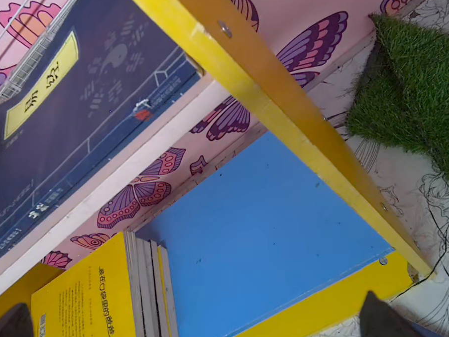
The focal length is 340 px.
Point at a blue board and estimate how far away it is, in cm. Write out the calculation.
Location: (263, 236)
Edges: (218, 170), (289, 306)
Size in pixels = √((289 − 218)² + (306 − 170)²) = 153 px
Physical size ≈ 19.7 cm
Depth = focal length × physical size ÷ size in pixels = 340 × 19.7 ÷ 153 = 43.8 cm
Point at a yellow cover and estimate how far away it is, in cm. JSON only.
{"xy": [83, 319], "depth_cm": 44.5}
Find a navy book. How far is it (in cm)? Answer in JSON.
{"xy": [110, 74], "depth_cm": 18.4}
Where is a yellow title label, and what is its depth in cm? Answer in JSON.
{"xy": [67, 56], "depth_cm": 23.2}
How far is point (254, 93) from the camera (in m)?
0.161
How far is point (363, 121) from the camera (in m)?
0.514
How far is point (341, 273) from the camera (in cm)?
33.5
